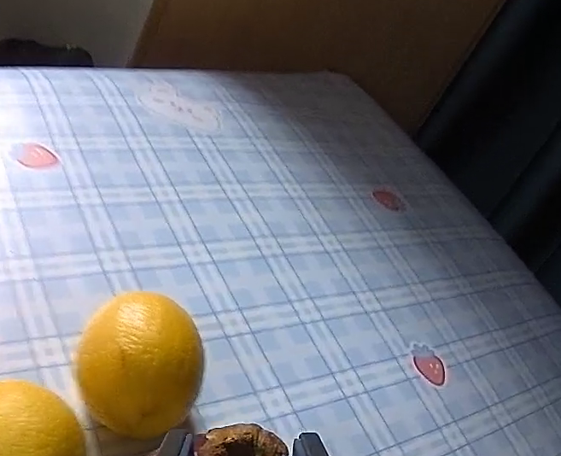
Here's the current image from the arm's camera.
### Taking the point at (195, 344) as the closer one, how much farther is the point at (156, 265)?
86 mm

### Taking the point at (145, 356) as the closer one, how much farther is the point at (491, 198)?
438 mm

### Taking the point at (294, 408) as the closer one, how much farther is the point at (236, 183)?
119 mm

